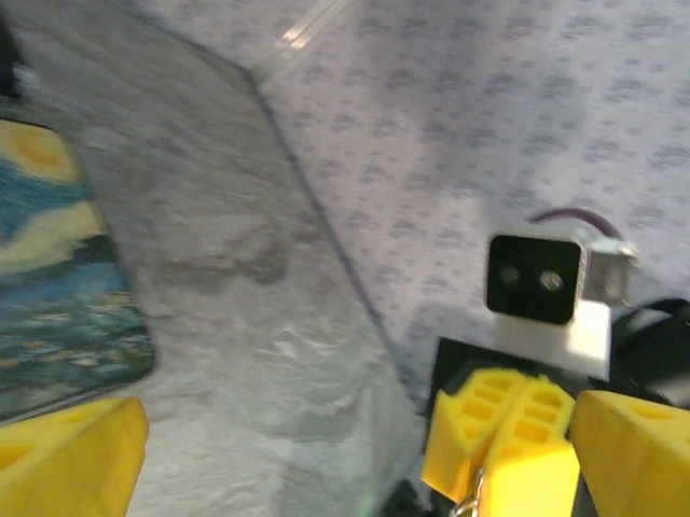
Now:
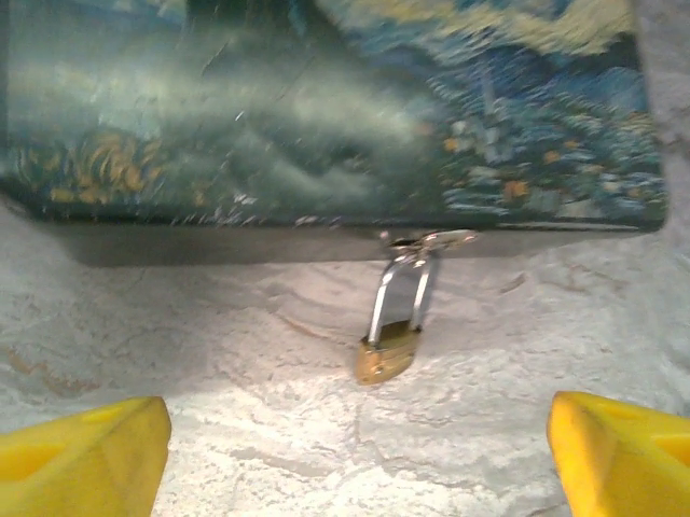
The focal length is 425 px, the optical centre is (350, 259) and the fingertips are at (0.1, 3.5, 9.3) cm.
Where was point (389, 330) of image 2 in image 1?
out of view
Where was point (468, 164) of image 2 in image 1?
out of view
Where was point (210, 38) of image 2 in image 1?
out of view
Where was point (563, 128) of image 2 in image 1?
[19, 335]
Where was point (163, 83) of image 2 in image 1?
out of view
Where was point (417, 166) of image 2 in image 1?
out of view
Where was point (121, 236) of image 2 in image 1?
out of view
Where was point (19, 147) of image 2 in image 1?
out of view
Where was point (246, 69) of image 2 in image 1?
out of view
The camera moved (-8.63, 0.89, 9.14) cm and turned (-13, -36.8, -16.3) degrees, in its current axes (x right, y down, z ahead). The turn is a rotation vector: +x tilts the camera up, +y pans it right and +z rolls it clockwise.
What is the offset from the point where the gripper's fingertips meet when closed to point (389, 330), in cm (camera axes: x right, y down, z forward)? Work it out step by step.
Same point in image 1: out of view, so can't triangulate
Estimated depth ~ 18.9 cm
Right of the camera = (x - centre x) * depth / focal length = (389 - 350) * 18.9 / 425 = 1.7 cm
Down from the camera = (y - centre y) * depth / focal length = (330 - 259) * 18.9 / 425 = 3.2 cm
From the fingertips = (right, down, depth) - fingertips = (1.7, 3.2, 18.9) - (0.1, 3.5, 9.3) = (1.6, -0.3, 9.6) cm
Between the fingers? no
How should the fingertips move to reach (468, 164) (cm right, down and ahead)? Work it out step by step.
Same point in image 1: out of view, so can't triangulate
Estimated depth ~ 13.8 cm
Right of the camera = (x - centre x) * depth / focal length = (468 - 350) * 13.8 / 425 = 3.8 cm
Down from the camera = (y - centre y) * depth / focal length = (164 - 259) * 13.8 / 425 = -3.1 cm
From the fingertips = (right, down, depth) - fingertips = (3.8, -3.1, 13.8) - (0.1, 3.5, 9.3) = (3.7, -6.6, 4.5) cm
Between the fingers? no
